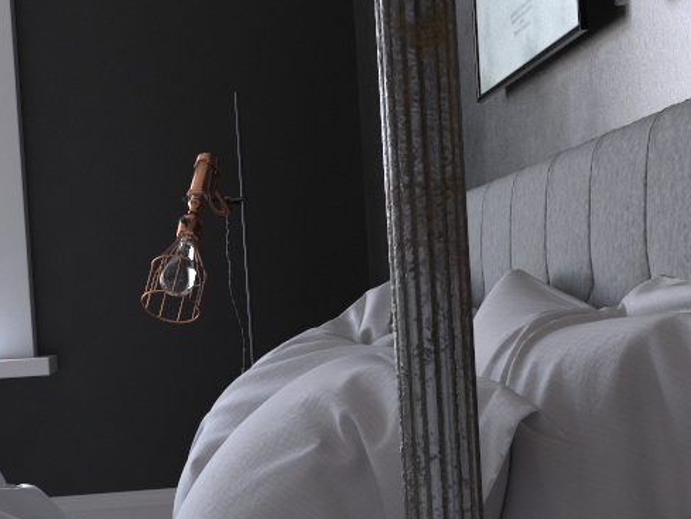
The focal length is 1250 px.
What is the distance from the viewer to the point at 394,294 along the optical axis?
0.52 m

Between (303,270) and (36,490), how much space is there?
3015 mm

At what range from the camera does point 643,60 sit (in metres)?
2.09

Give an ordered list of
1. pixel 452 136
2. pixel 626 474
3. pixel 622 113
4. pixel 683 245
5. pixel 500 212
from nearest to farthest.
pixel 452 136, pixel 626 474, pixel 683 245, pixel 622 113, pixel 500 212

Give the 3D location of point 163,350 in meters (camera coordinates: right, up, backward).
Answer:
(-0.76, -0.38, -5.19)

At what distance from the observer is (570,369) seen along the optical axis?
1444 millimetres

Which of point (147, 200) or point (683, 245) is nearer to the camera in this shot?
point (683, 245)

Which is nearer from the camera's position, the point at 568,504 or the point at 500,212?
the point at 568,504

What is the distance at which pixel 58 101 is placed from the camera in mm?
5177

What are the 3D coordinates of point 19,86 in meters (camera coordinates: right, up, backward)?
(-1.32, 0.70, -5.12)

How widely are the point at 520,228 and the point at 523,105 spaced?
64 cm

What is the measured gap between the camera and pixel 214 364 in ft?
17.1

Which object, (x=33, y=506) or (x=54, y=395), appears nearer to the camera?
(x=33, y=506)

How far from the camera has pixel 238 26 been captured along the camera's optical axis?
528cm

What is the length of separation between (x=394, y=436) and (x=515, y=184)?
3.42 feet

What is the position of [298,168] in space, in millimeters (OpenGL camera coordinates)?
(-196, 377, -5288)

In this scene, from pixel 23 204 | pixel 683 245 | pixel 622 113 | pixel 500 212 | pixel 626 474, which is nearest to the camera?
pixel 626 474

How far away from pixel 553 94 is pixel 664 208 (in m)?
1.06

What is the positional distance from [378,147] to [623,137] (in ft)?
10.3

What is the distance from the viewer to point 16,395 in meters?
5.11

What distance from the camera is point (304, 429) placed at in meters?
1.48

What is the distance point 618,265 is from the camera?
5.68 feet

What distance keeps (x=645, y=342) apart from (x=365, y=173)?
393 centimetres
